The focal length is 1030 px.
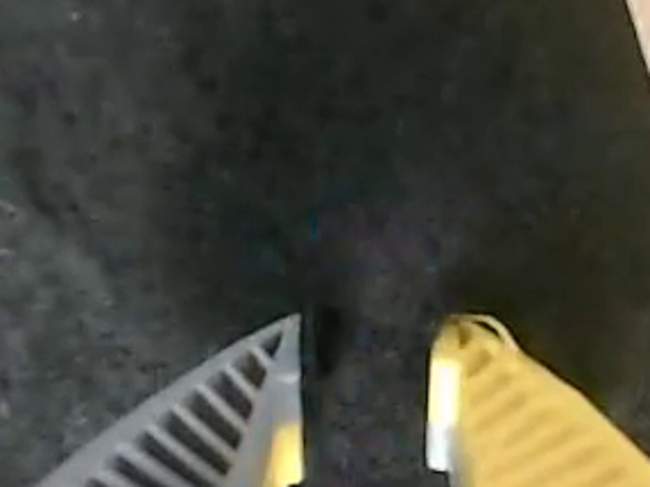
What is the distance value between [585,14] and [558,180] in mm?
18

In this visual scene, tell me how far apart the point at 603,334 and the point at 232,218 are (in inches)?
1.78

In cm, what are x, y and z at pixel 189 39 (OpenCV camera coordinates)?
(-1.3, -2.0, 10.2)

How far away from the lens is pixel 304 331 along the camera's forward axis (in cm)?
11.9

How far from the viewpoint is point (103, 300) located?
4.63 inches

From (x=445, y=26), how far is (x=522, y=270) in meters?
0.030

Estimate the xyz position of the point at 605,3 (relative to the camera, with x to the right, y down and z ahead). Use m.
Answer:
(0.028, -0.024, 0.099)

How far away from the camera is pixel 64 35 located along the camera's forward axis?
10.2 centimetres

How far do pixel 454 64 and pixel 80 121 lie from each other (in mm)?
39

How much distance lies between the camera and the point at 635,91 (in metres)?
0.104

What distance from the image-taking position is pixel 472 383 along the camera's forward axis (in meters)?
0.115

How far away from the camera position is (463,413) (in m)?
0.111

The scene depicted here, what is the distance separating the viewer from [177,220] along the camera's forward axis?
112 mm

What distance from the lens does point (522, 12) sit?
0.100 metres

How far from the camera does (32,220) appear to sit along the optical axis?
0.112m

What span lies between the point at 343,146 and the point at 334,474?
0.148 ft

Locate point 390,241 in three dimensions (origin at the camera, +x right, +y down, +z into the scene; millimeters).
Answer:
(7, 0, 113)
